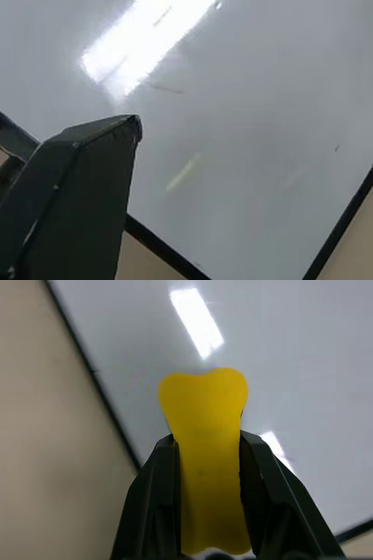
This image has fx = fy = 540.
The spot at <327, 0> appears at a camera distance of 9 inches.
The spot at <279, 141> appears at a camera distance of 8 inches.
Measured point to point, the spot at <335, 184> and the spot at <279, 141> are 1 inch apart.
